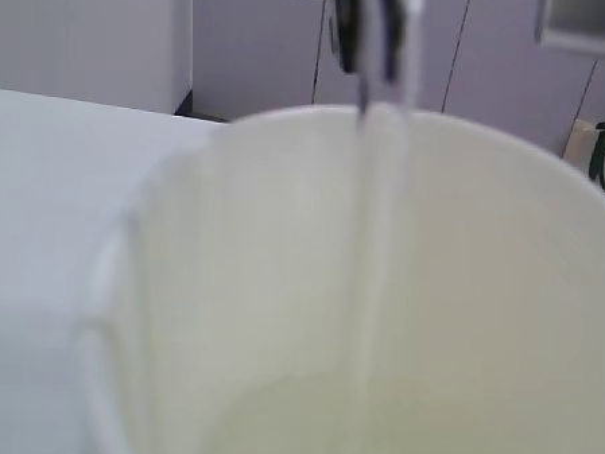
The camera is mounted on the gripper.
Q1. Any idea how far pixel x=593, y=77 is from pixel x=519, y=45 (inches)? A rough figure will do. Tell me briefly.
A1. I get 10 inches.

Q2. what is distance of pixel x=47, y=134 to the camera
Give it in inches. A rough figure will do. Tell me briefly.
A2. Estimated at 16 inches.

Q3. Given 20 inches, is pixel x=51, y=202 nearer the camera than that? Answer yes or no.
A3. Yes

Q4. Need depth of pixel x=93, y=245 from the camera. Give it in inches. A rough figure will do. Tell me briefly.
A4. It's 13 inches away.

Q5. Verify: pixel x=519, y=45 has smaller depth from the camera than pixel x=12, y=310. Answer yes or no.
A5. No

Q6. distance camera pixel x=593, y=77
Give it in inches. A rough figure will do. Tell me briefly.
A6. Estimated at 73 inches.

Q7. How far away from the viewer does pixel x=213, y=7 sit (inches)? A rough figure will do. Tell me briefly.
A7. Looks like 70 inches.

